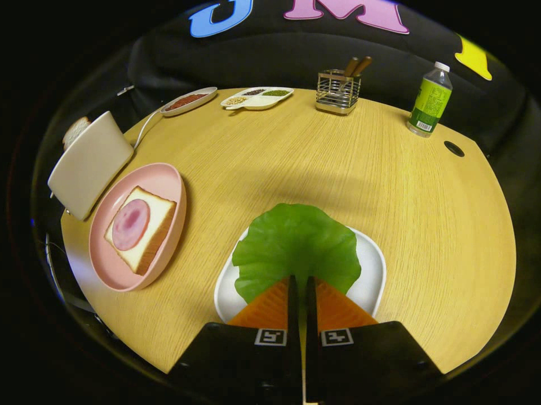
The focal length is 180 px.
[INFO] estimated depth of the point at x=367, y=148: 9.9 inches
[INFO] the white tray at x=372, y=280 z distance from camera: 5.3 inches
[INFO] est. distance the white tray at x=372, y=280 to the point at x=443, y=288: 3.8 inches
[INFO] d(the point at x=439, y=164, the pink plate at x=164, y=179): 18.0 inches
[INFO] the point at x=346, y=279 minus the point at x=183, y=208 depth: -3.0 inches
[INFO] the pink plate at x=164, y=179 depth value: 9.9 inches
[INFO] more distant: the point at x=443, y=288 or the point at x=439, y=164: The point at x=439, y=164
